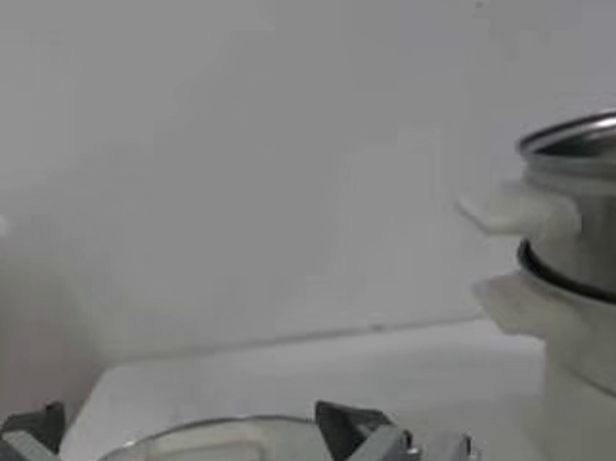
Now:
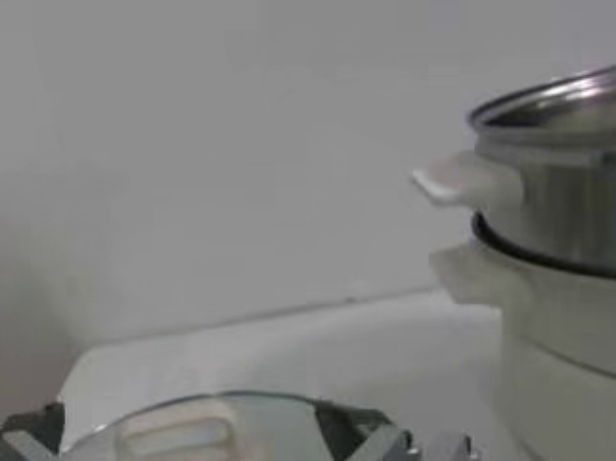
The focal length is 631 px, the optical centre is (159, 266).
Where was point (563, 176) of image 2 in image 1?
out of view
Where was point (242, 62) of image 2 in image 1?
[279, 83]
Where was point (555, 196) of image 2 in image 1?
[614, 227]
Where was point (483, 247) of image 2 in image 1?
[530, 278]
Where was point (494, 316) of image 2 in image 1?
[536, 349]
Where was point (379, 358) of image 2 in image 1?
[412, 387]
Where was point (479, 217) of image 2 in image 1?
[525, 247]
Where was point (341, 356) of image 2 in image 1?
[372, 384]
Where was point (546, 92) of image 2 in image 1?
[600, 123]
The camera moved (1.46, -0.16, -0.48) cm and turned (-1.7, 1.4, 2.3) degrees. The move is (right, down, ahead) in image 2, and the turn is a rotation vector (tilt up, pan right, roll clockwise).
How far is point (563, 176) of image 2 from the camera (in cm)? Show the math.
Match in image 1: out of view, so can't triangulate
Estimated depth ≈ 30.8 cm
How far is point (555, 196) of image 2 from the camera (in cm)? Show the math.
Match in image 1: (614, 227)
Lens distortion: too large to triangulate
Estimated depth ≈ 31.8 cm
